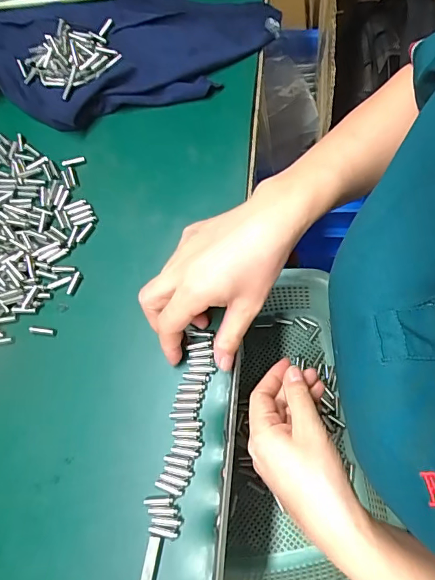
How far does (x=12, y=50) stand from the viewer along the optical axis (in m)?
0.474

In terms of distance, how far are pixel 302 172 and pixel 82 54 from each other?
292mm

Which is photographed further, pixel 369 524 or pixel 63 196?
pixel 63 196

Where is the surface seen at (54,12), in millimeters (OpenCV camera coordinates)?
(-165, -293, 477)

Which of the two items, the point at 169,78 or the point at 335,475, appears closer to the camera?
the point at 335,475

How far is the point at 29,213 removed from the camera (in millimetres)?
426

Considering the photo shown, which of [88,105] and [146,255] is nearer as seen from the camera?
[146,255]

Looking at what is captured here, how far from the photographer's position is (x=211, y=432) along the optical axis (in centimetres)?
33.1

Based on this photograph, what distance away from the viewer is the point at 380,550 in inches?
9.74

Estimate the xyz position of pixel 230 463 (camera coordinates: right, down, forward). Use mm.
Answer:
(12, 131, 326)

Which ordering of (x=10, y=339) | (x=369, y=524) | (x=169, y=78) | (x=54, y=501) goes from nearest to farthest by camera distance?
(x=369, y=524) → (x=54, y=501) → (x=10, y=339) → (x=169, y=78)

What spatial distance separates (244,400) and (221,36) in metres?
0.397

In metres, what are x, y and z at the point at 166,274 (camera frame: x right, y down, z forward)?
(-0.034, -0.011, 0.321)

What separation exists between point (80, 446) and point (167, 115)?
31.5cm

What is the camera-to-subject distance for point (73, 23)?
0.469m

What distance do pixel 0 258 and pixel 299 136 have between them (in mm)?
436

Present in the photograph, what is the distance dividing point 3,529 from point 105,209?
267 millimetres

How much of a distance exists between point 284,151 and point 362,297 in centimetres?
47.9

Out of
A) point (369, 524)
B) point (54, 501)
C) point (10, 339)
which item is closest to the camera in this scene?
point (369, 524)

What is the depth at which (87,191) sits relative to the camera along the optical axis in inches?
16.65

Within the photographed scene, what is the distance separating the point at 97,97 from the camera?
1.452 feet

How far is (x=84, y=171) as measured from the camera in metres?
0.434

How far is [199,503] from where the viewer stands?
315 mm
